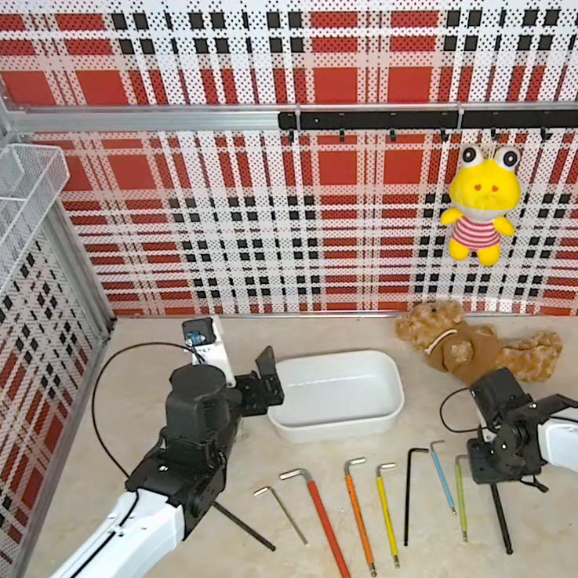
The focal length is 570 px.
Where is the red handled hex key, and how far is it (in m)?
(318, 503), 0.959 m
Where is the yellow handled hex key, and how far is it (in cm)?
(386, 507), 95.9 cm
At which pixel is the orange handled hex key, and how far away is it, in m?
(359, 516), 0.944 m
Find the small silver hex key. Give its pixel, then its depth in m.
(266, 488), 0.977 m
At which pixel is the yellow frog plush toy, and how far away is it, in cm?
(484, 187), 93.0 cm
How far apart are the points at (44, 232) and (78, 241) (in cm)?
7.7
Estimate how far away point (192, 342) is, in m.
0.658
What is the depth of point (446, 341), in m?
1.077
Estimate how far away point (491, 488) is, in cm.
93.4
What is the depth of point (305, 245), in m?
1.161
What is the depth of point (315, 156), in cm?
100.0
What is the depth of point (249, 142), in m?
0.973
